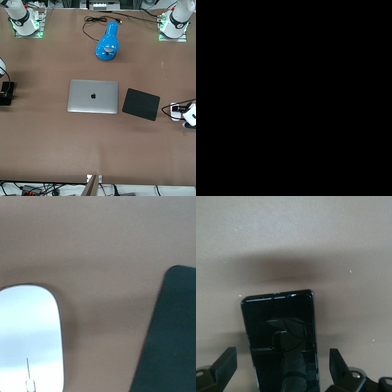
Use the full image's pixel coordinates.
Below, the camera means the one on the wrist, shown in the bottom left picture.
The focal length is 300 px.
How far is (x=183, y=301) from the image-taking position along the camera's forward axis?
0.275 meters

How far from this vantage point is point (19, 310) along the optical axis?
23.7cm

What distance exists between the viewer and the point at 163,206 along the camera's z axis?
0.246 meters

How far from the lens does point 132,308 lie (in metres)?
0.269

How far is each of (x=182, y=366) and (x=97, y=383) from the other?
8.0 cm

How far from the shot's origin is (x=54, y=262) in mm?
245

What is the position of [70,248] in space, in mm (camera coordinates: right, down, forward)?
(-22, -37, 243)

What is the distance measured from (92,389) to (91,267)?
4.64 inches

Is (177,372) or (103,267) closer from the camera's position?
(103,267)

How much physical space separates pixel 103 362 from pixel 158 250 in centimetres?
11.1

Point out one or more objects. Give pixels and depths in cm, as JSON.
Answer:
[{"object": "mouse", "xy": [26, 354], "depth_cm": 24.5}]

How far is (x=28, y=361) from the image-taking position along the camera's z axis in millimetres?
248

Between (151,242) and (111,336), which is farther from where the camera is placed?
(111,336)

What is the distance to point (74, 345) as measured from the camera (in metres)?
0.272

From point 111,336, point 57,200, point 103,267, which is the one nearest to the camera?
point 57,200

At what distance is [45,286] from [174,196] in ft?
0.407

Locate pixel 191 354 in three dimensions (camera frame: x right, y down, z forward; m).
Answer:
(0.083, 0.055, 0.293)

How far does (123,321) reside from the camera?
0.272 metres
